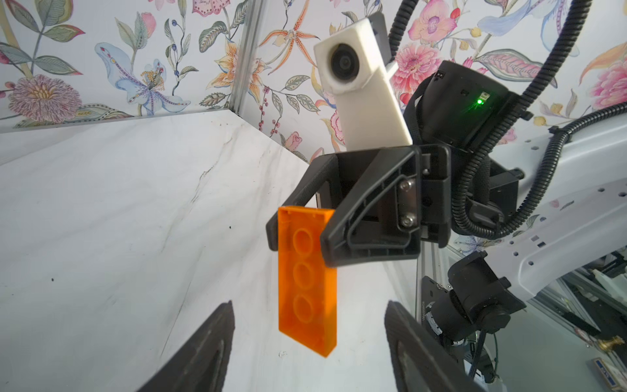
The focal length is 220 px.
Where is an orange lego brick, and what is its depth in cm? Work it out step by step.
Position in the image: (308, 282)
Edge pixels: (278, 281), (336, 281)
Size in the image = 336 - 278 = 58 px
Actual size ≈ 2.9 cm
Depth = focal length · actual size / size in the image = 220 · 2.9 / 58 = 11.0 cm
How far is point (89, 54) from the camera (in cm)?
41.2
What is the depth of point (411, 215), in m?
0.12
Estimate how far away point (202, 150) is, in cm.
51.6
